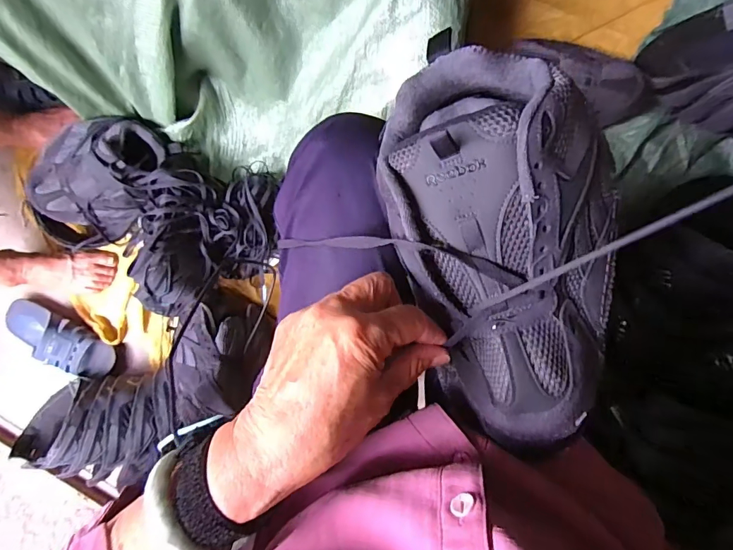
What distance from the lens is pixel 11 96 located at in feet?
2.615

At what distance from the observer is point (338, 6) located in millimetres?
568

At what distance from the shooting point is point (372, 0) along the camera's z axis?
1.740 ft

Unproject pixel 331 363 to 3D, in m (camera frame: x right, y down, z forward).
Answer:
(-0.018, 0.046, 0.223)

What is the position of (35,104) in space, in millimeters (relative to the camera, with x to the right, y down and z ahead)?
(-622, -320, 808)

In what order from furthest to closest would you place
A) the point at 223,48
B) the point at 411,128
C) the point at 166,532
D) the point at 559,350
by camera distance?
the point at 223,48, the point at 411,128, the point at 559,350, the point at 166,532

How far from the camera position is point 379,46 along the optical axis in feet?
1.780

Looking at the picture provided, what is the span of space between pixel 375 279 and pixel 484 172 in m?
0.090

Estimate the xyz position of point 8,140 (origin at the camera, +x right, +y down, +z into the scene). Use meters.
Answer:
(-0.678, -0.254, 0.813)

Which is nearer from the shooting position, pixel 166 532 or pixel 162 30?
pixel 166 532

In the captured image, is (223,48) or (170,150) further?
(170,150)

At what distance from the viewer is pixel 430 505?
23.0cm

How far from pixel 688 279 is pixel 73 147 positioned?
96.2 cm

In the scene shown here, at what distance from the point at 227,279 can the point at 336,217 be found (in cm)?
50.8

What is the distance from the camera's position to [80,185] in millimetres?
708

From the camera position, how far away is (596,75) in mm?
650

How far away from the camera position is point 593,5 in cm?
71.5

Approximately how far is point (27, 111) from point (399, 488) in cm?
98.4

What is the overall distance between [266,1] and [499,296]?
522 millimetres

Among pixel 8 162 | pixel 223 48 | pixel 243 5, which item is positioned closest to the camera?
pixel 243 5

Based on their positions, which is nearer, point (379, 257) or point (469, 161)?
point (469, 161)

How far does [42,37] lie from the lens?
574 millimetres

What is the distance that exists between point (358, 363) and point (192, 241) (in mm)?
572
